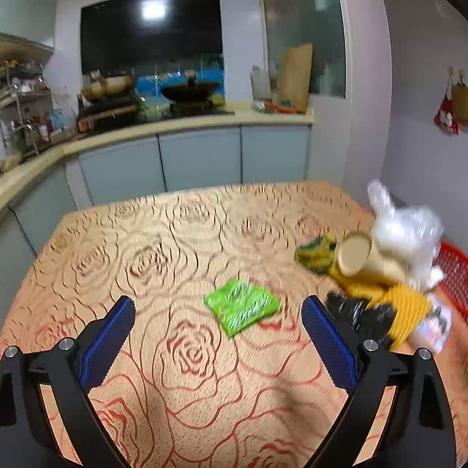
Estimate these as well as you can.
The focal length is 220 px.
Query: Could you tell me the width of the green snack packet?
Result: roughly 58 mm
Query: Give the depth of the green snack packet relative to the camera.
Result: roughly 220 mm
